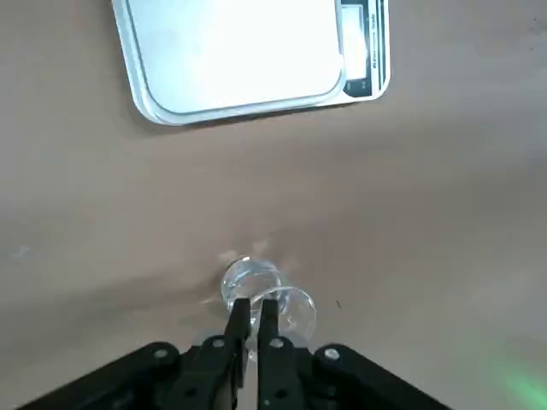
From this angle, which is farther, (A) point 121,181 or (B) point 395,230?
(B) point 395,230

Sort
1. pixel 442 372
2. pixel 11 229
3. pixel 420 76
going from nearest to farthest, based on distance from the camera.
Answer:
pixel 11 229
pixel 420 76
pixel 442 372

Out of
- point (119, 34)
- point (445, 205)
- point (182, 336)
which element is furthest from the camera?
point (445, 205)

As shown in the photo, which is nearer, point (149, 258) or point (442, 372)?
point (149, 258)

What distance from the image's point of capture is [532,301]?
1.447ft

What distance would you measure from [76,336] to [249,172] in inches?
7.33

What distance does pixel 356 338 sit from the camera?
0.351 m

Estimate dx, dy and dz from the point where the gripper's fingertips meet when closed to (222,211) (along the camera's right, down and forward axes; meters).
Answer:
(-0.035, -0.049, 0.118)

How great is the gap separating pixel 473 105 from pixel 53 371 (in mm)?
452

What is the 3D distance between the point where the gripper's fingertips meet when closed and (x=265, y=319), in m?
0.029

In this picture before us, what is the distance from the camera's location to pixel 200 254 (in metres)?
0.275

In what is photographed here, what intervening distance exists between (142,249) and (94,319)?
0.215ft

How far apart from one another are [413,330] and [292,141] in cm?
26.0

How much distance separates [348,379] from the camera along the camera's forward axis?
9.1 cm

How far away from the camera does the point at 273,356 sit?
0.331 ft

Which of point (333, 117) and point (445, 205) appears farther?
point (445, 205)

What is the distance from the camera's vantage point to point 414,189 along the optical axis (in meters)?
0.336

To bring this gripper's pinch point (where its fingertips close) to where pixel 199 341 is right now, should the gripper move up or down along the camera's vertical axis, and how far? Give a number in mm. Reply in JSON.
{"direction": "down", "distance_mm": 65}

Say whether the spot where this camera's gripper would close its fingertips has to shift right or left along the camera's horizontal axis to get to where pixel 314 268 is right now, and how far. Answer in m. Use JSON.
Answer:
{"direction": "right", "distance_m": 0.046}

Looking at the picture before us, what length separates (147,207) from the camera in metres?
0.253

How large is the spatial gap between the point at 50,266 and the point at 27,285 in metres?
0.020

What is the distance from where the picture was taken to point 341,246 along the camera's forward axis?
320 mm

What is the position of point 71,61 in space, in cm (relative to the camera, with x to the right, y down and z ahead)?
(-13.5, -9.8, 21.8)

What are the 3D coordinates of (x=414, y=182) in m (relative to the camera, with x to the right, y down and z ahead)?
(0.141, -0.028, 0.334)

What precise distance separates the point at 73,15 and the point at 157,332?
24.0 cm

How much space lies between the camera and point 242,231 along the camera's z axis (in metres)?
0.283

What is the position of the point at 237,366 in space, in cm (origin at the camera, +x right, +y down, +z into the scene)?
(-1.3, 5.6, 11.7)
